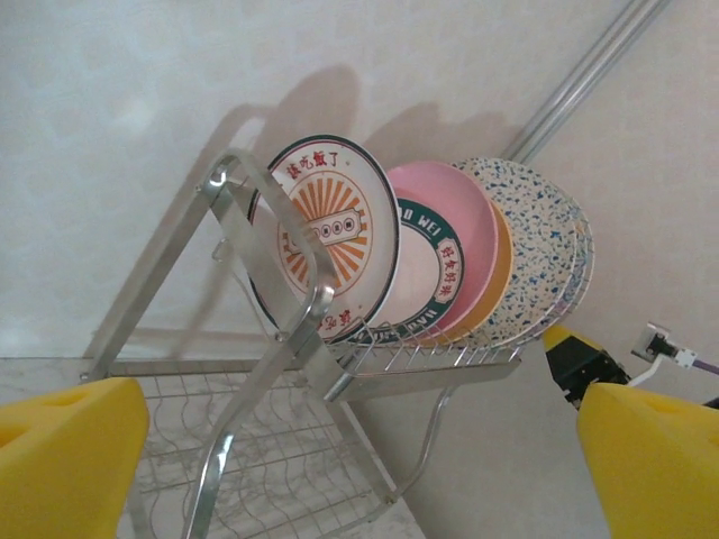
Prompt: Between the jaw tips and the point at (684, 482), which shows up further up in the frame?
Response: the jaw tips

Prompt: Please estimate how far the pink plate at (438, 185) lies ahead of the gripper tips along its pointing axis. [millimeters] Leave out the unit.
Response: 390

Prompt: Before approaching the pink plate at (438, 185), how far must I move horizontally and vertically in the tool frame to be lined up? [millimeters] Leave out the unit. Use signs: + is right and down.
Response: [+79, +85]

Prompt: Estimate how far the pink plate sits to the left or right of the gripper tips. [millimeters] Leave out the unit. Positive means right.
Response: +79

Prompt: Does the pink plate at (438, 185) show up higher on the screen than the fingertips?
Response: yes

